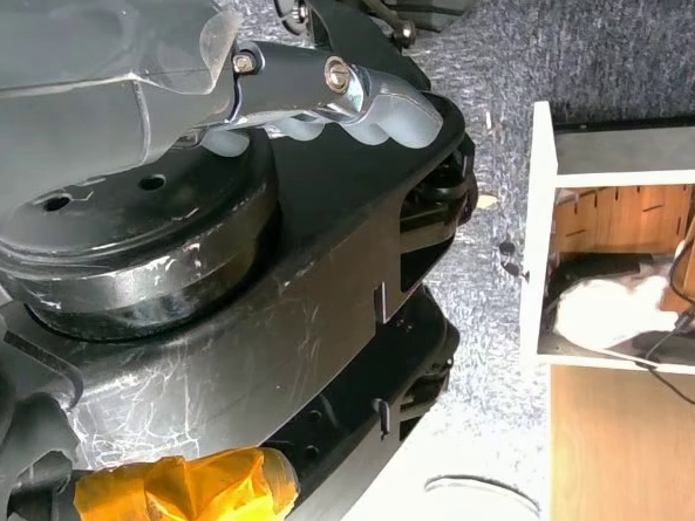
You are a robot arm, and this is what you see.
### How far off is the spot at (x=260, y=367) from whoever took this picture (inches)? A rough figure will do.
about 11 in

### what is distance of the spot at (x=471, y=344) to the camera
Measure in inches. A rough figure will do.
about 59 in

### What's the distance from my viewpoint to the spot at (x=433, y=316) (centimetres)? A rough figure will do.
about 59 cm

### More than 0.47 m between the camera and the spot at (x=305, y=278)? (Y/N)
N

